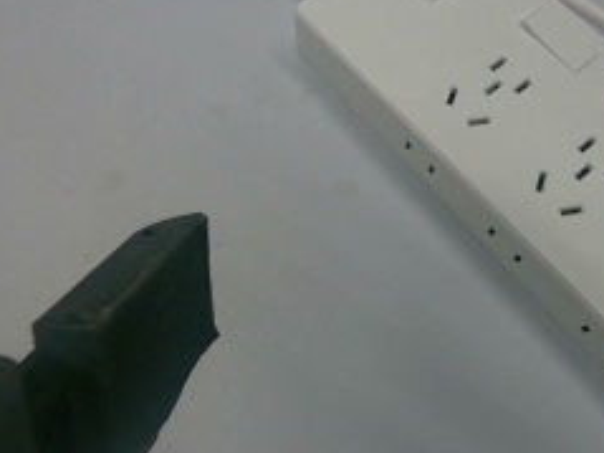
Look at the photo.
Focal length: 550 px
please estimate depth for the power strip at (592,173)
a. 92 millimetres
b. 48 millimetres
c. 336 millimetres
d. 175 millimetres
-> d
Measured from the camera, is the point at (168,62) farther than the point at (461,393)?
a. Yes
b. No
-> a
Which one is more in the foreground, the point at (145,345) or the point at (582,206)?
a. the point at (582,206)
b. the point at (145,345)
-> b
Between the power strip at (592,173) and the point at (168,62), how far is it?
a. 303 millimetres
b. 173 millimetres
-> b
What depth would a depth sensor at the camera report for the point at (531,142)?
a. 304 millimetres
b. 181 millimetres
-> b
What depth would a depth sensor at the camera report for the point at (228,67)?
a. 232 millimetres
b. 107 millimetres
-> a
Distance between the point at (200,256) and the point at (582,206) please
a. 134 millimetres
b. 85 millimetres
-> a
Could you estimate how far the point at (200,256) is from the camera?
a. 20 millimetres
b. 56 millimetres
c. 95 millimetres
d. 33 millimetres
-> c
